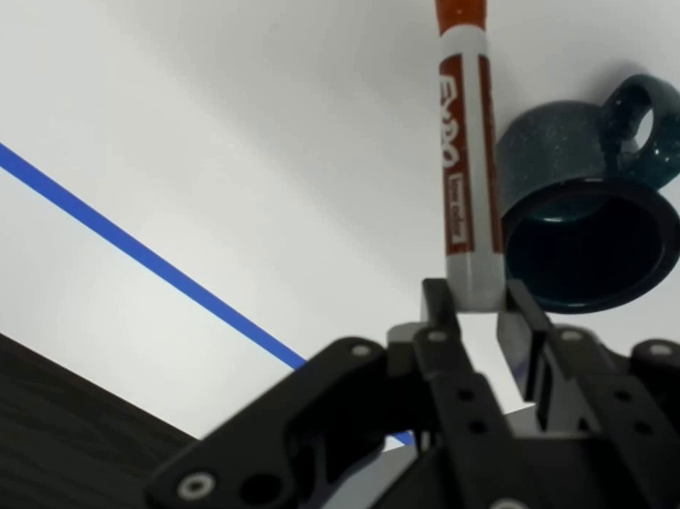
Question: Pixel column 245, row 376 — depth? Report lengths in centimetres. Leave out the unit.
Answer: 58.2

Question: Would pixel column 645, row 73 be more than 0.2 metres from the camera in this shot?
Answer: yes

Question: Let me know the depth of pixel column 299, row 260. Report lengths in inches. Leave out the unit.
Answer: 17.7

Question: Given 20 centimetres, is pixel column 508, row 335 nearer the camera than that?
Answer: yes

